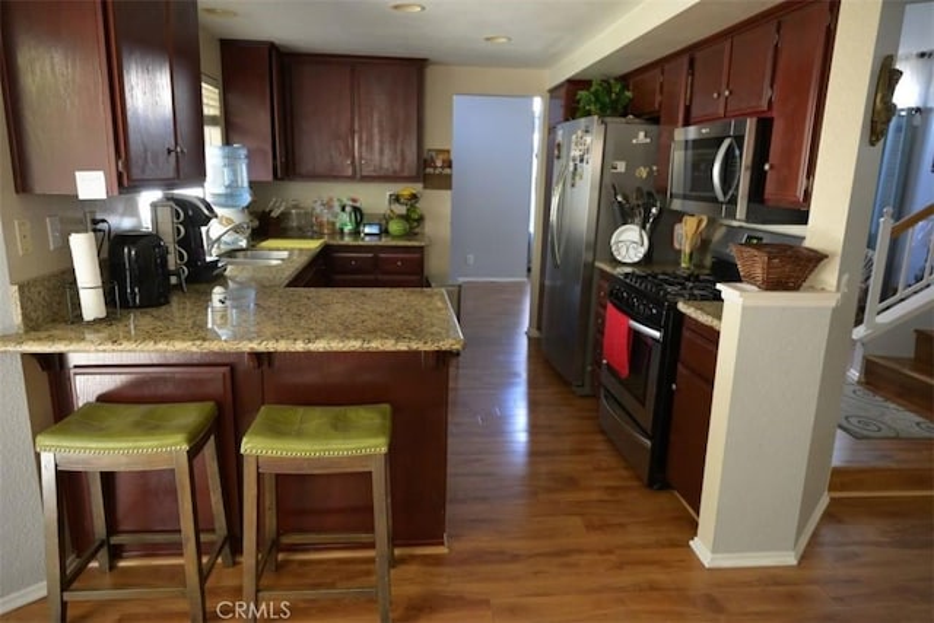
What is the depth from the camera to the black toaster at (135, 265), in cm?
222.3
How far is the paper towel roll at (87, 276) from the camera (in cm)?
202.0
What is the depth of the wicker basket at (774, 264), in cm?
210.9
